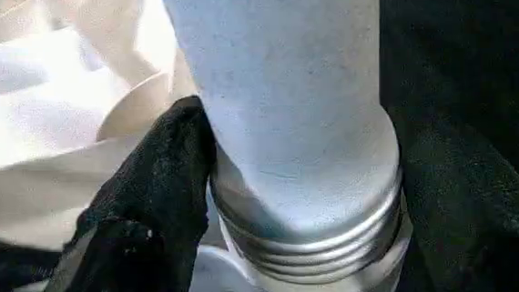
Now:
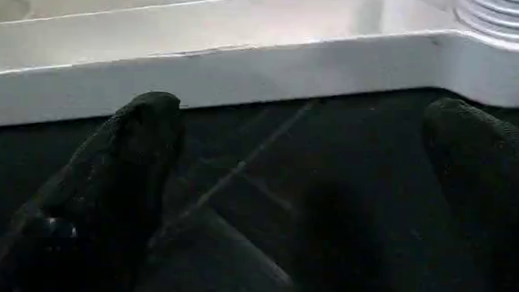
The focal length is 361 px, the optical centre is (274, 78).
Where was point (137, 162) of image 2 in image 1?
on the gripper
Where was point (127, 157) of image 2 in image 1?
on the gripper
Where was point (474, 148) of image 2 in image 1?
on the gripper
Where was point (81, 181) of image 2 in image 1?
on the gripper
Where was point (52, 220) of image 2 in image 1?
on the gripper
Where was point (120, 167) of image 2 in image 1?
on the gripper
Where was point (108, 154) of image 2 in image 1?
on the gripper
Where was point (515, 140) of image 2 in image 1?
on the gripper
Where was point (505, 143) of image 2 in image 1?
on the gripper
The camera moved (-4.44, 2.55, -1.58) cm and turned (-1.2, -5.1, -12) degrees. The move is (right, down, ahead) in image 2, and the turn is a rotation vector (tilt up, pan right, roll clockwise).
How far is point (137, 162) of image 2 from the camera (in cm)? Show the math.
Match in image 1: it moves with the camera, so can't triangulate
Depth by eye ≈ 7.2 cm
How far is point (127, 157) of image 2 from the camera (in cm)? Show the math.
Match in image 1: it moves with the camera, so can't triangulate
Depth by eye ≈ 6.9 cm
